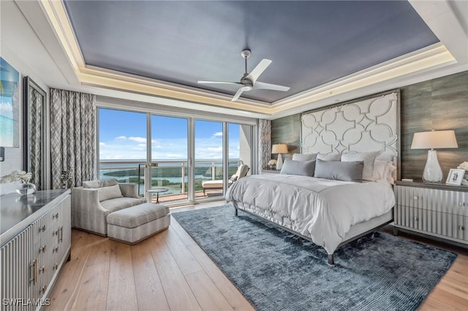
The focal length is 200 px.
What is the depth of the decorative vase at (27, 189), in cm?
195.5
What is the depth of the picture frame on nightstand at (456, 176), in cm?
268.8
